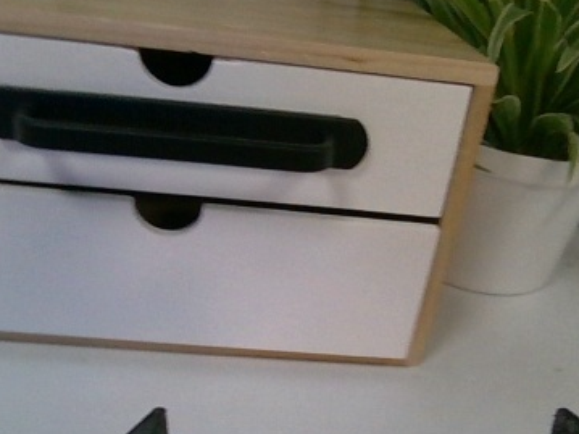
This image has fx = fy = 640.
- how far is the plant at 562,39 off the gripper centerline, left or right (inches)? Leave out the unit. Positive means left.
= -6.7
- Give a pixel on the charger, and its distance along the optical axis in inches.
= Not in frame.
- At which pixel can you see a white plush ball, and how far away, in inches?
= White plush ball not found.
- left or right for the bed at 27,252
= Not visible.
